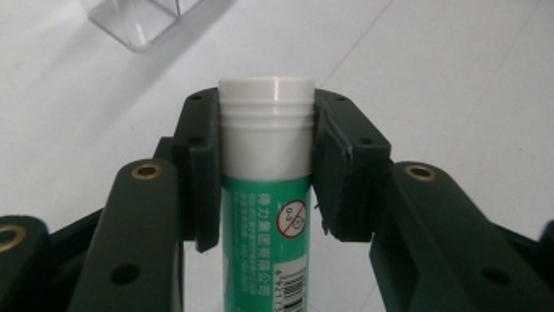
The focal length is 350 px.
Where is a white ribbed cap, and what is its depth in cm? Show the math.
Pixel: (267, 109)
Edges: (267, 77), (267, 179)
Apparent span = 179 − 77 = 102 px
Real span ≈ 2.4 cm
Distance = focal length × real span / apparent span = 350 × 2.4 / 102 = 8.2 cm
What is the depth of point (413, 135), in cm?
22.7
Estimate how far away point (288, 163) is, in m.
0.083
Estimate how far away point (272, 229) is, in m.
0.083
